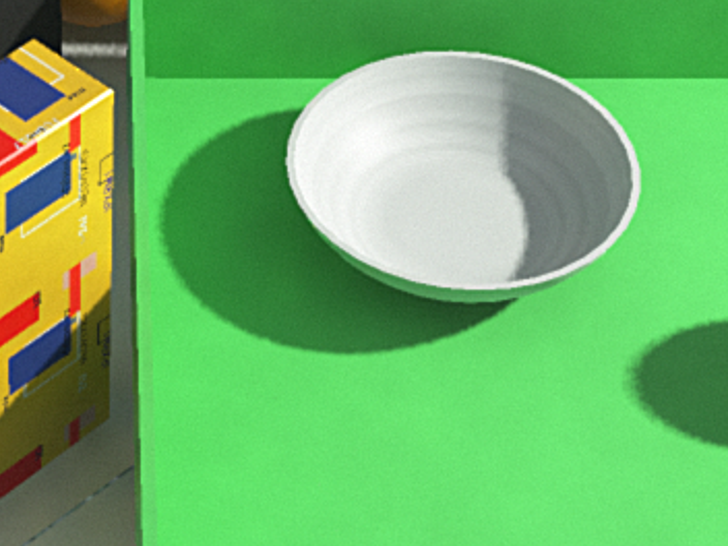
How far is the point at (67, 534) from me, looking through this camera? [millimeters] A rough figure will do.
1071

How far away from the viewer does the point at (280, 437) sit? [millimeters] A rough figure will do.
1105

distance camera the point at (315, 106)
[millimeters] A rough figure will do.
1186

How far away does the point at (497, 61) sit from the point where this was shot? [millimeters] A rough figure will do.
1213

